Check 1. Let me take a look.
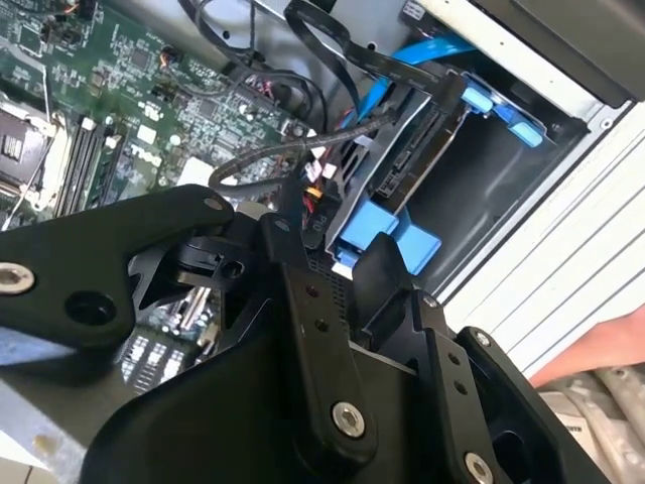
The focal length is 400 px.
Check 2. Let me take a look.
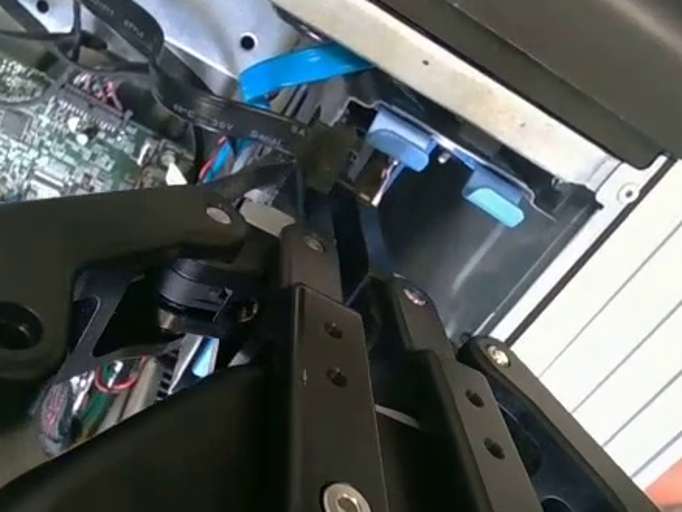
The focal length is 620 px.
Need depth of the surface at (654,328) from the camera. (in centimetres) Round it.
38

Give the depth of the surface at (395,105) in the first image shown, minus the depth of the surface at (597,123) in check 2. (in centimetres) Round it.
8

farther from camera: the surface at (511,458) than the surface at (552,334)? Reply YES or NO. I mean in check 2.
NO.

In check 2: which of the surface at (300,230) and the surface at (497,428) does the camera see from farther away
surface at (300,230)

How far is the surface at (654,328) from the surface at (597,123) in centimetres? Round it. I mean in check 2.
27

